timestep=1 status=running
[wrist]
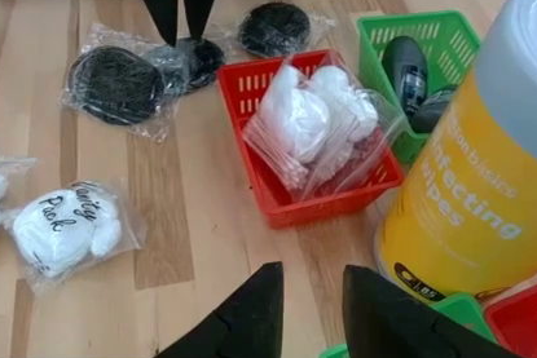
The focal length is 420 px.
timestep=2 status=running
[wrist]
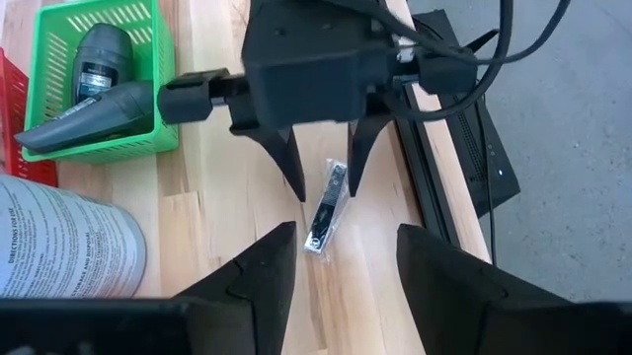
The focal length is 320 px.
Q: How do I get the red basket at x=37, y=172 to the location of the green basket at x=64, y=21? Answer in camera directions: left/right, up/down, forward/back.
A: 1 cm right, 14 cm up and 2 cm forward
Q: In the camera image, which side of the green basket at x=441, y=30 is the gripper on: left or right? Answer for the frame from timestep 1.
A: left
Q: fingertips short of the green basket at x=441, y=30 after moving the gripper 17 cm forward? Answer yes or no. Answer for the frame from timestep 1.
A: yes
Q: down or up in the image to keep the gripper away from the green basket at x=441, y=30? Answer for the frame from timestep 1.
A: down
